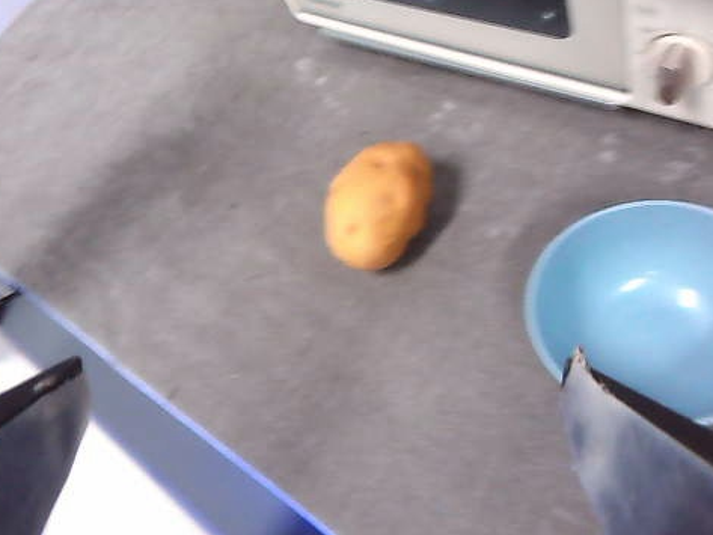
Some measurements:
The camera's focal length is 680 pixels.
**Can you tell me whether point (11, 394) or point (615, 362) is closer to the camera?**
Point (11, 394).

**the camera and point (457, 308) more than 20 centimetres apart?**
Yes.

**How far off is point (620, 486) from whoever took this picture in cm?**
11.5 centimetres.

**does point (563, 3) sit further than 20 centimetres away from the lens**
Yes.

